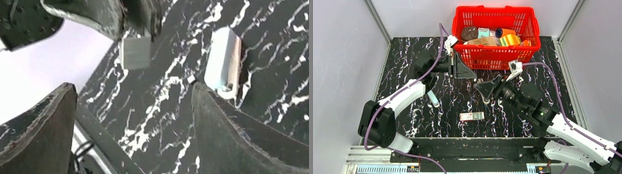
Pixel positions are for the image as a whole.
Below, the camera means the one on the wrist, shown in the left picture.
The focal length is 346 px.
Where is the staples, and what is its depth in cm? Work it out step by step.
Position in the image: (135, 51)
Opposite edges: (120, 52), (150, 52)
Size in the image = 150 - 120 = 30 px
Physical size ≈ 1.3 cm
Depth = focal length * physical size / size in the image = 346 * 1.3 / 30 = 15.0 cm
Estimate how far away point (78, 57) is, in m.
0.82
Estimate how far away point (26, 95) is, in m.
0.79
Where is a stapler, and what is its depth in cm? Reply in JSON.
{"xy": [224, 64], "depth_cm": 48.8}
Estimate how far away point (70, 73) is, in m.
0.83
